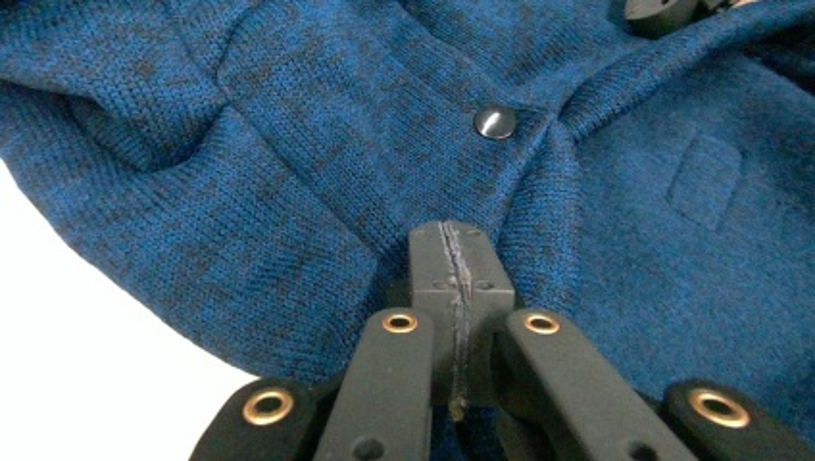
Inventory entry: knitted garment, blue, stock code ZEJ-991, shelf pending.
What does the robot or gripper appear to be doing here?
It appears to be handling a blue garment, perhaps to fold or straighten it.
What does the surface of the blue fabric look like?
Knitted, with dark flecks
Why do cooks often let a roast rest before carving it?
Resting lets the juices settle so that less of them run out when the meat is cut.
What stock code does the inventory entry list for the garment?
ZEJ-991
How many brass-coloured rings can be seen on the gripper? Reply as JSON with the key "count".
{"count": 4}
